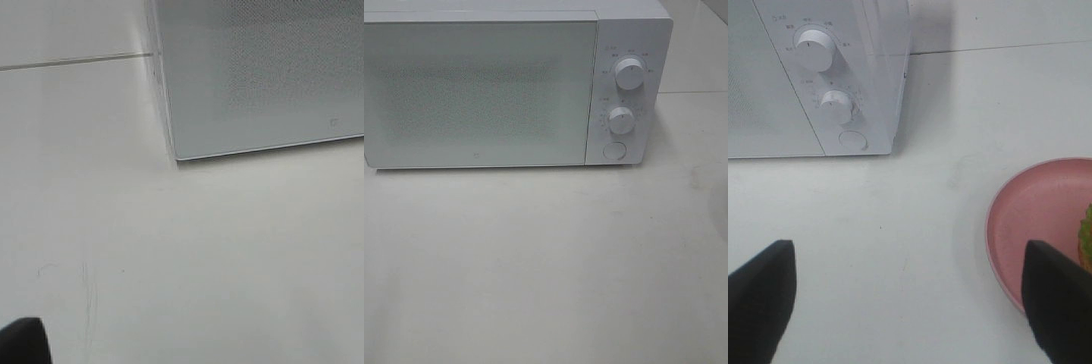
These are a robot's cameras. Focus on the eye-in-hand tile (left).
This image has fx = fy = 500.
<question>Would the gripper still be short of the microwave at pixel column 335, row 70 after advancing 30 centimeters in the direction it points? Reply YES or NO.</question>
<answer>YES</answer>
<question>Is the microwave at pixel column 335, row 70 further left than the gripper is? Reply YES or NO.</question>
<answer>NO</answer>
